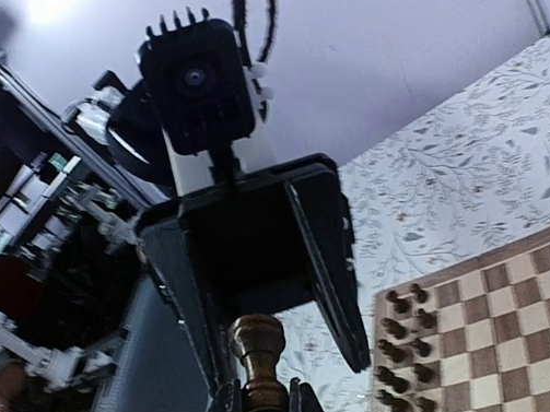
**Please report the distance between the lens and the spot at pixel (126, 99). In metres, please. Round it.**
0.20 m

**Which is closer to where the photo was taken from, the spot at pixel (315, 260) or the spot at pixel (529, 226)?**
the spot at pixel (315, 260)

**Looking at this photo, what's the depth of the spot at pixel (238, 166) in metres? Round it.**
0.17 m

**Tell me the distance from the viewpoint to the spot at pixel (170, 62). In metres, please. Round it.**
0.12 m

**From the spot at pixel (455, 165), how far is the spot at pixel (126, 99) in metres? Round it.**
0.50 m

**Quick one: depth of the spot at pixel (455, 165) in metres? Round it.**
0.54 m

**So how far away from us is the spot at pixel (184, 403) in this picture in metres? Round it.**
0.58 m

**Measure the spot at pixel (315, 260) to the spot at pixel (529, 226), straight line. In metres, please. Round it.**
0.39 m

